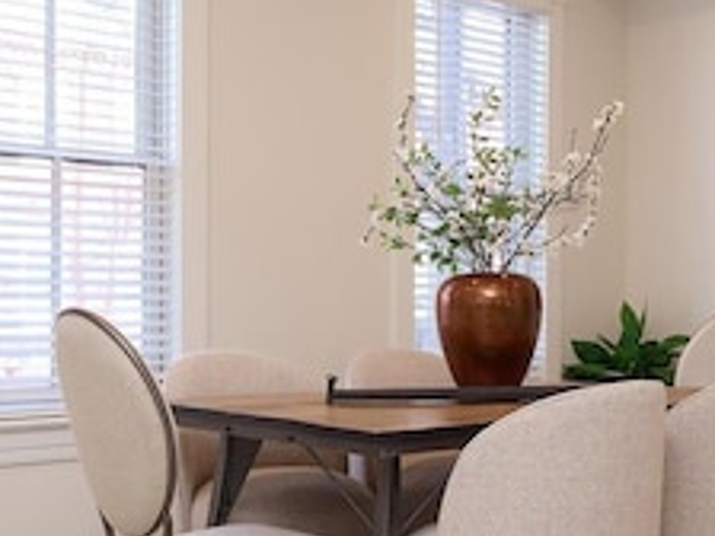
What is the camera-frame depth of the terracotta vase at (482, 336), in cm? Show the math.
Edge pixels: (488, 272), (488, 387)
Actual size parallel to the image plane ≈ 29.6 cm
Apparent size = 387 - 272 = 115 px
Focal length ≈ 1200 px
Distance = focal length * actual size / apparent size = 1200 * 29.6 / 115 = 308.9 cm
